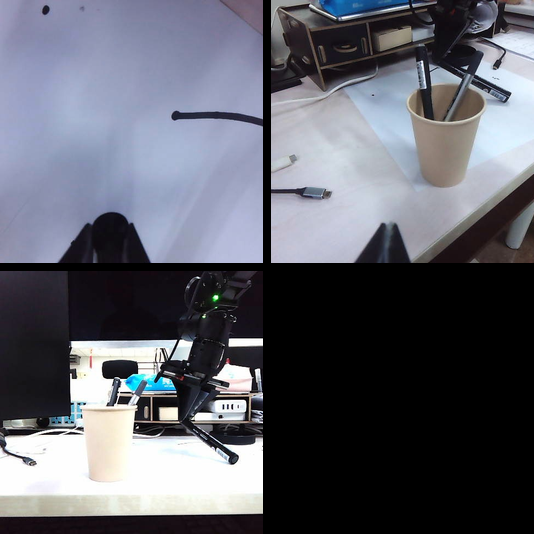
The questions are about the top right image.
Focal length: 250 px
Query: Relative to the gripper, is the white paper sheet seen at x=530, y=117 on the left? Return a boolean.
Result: False
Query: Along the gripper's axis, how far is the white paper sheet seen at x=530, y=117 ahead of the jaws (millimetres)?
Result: Roughly 271 mm ahead of the tips.
